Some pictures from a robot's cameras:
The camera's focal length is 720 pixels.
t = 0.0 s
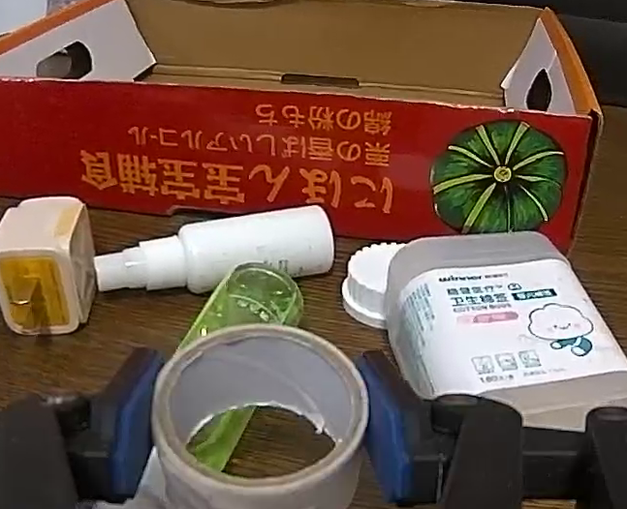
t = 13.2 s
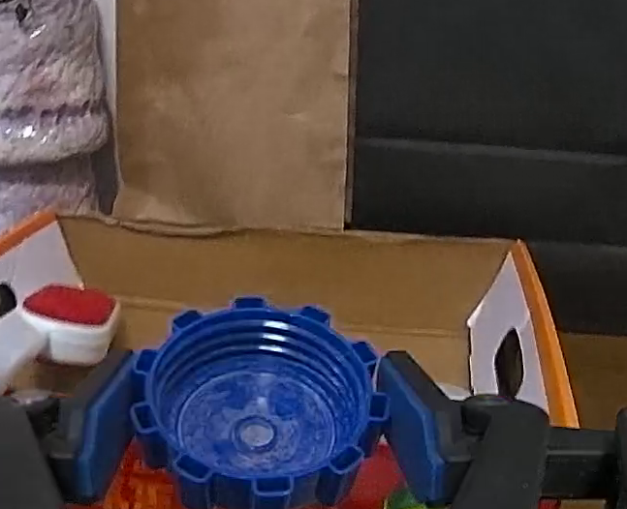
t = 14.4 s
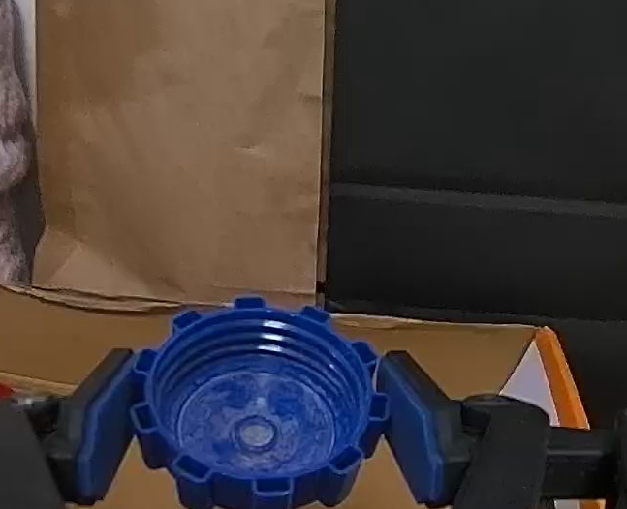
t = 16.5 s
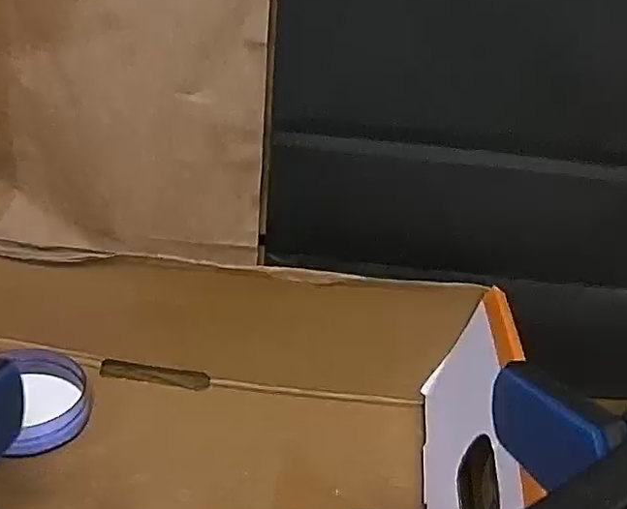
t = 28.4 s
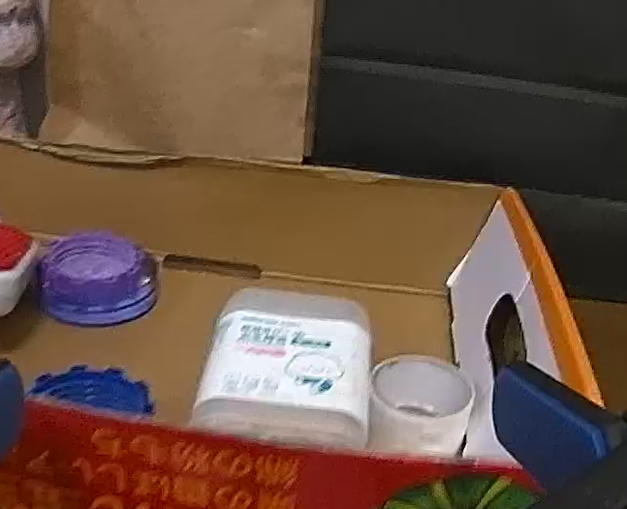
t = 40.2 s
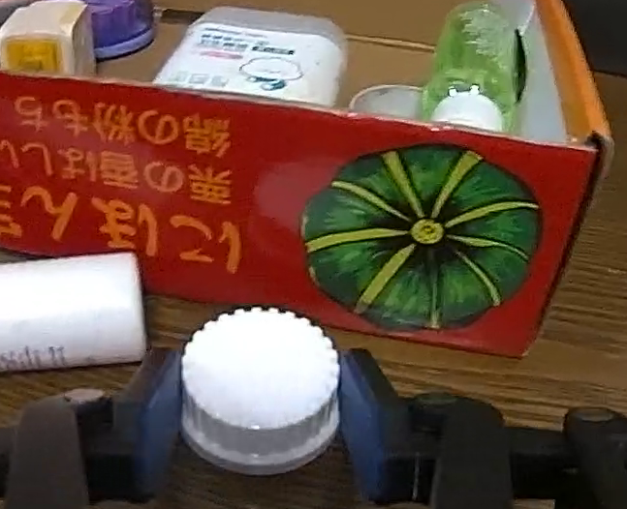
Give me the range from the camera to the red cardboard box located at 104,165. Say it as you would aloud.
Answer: Seven inches.
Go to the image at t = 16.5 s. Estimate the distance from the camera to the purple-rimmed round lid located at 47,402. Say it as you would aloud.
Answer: Twelve inches.
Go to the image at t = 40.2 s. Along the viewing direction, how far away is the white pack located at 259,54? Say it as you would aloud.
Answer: Ten inches.
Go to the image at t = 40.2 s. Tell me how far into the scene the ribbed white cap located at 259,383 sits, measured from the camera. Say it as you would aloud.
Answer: Five inches.
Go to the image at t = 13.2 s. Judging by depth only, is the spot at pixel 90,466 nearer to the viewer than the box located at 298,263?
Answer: Yes.
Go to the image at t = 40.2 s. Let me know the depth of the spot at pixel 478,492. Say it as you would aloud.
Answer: Three inches.
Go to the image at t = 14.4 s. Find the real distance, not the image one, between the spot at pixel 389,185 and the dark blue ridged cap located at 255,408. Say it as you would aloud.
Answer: Nine inches.
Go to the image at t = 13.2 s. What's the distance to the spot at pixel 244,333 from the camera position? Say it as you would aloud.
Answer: Six inches.
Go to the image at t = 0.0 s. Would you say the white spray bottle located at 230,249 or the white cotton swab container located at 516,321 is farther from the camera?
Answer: The white spray bottle.
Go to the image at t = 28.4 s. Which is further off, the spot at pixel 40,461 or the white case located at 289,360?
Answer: The white case located at 289,360.
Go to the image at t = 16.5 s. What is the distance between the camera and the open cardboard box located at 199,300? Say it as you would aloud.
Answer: Thirteen inches.
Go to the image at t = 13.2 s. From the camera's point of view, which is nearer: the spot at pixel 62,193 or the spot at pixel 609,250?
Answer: The spot at pixel 609,250.
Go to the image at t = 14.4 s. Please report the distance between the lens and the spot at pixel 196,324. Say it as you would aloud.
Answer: Six inches.
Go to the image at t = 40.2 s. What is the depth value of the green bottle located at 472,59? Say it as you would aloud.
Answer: Nine inches.
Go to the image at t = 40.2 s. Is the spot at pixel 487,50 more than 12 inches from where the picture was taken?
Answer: No.
